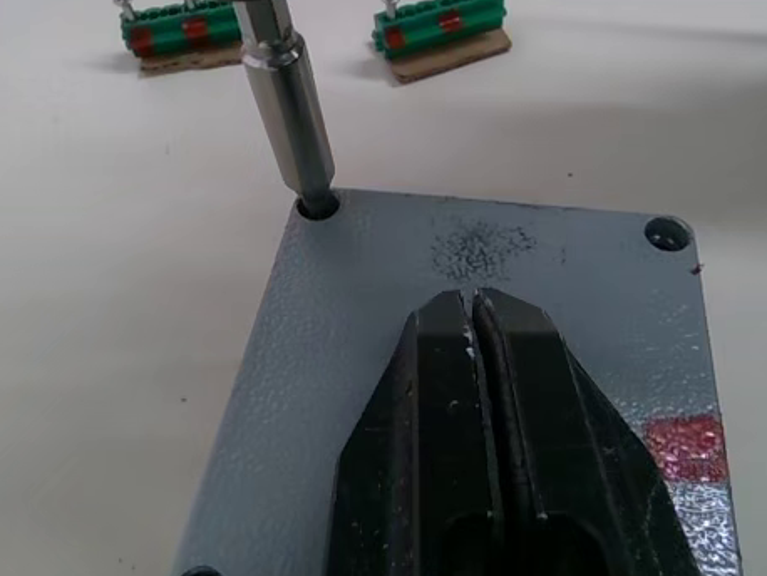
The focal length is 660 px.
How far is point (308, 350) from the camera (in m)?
0.101
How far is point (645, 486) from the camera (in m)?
0.065
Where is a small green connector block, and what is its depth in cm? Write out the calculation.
Position in the image: (447, 19)
Edges: (374, 40), (502, 0)
Span in pixels = sqrt((502 - 374)**2 + (40 - 0)**2) = 134 px
Actual span ~ 4.7 cm
Distance from the camera = focal length * actual span / span in pixels = 660 * 4.7 / 134 = 23.1 cm
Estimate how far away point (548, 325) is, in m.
0.090
